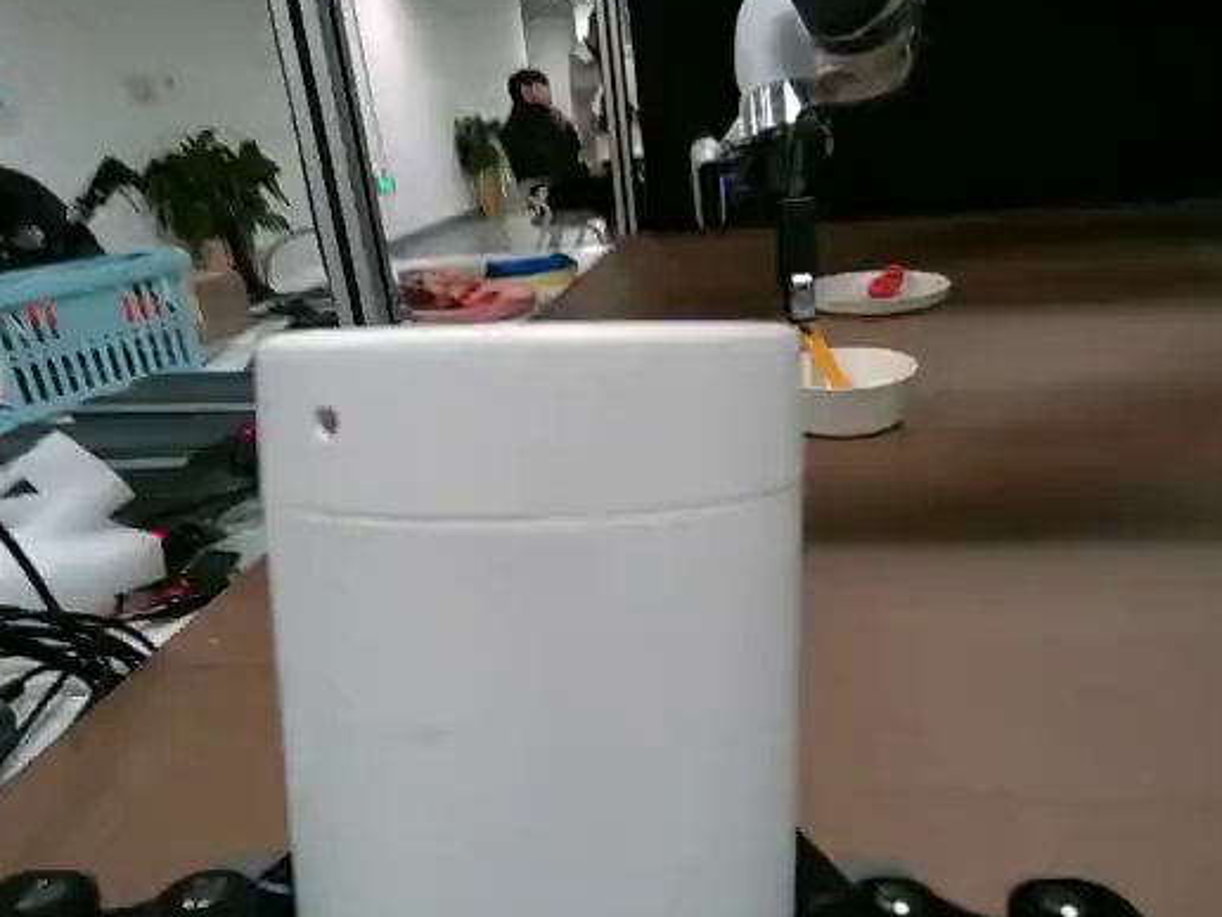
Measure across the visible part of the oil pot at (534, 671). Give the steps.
Real size ≈ 5.5 cm
Edge pixels: (278, 685), (796, 685)
Size in pixels = 796 - 278 = 518 px
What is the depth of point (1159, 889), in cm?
32.2
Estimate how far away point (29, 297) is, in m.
1.022
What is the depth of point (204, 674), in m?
0.520
